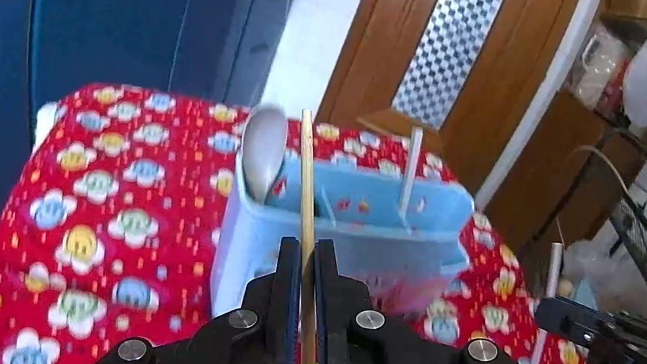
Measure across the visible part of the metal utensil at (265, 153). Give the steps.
True size ≈ 2.6 cm
Edges: (241, 150), (283, 156)
Apparent size = √((283 - 241)² + (156 - 150)²) = 42 px
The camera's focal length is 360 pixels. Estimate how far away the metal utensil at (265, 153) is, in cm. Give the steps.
Depth = focal length × true size / apparent size = 360 × 2.6 / 42 = 22.3 cm
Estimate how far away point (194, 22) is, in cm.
94.0
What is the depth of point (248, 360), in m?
0.070
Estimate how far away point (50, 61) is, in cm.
53.0
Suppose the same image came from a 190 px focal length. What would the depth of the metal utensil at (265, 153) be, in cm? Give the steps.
Depth = focal length × true size / apparent size = 190 × 2.6 / 42 = 11.8 cm
